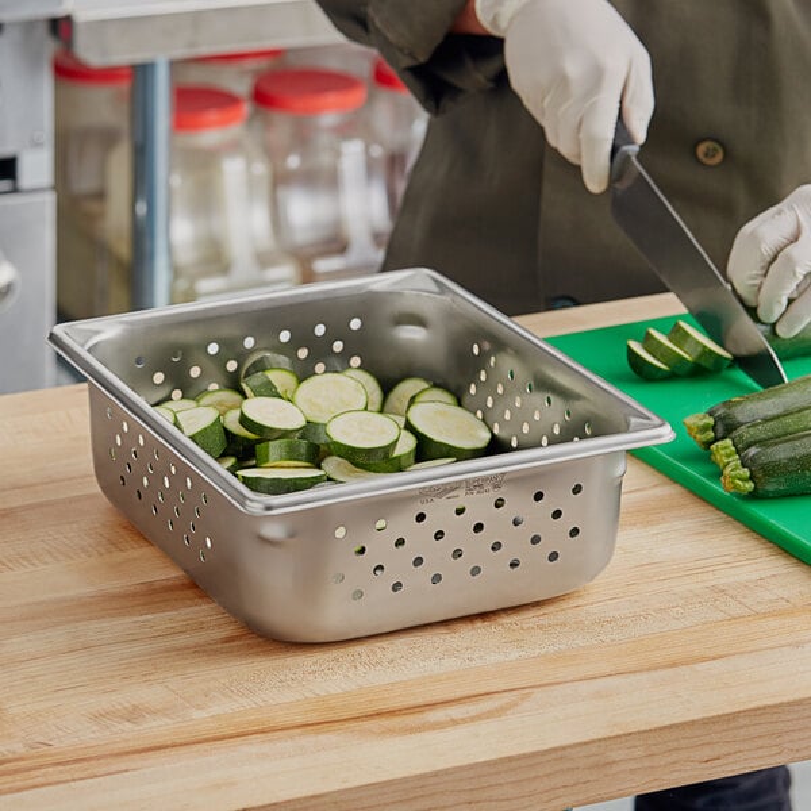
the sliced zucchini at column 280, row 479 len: 0.05 metres
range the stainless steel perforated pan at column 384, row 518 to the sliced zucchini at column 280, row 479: 0.08 metres
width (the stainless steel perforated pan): 0.22 metres
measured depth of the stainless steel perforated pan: 1.44 metres
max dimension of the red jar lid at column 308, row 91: 0.13 metres
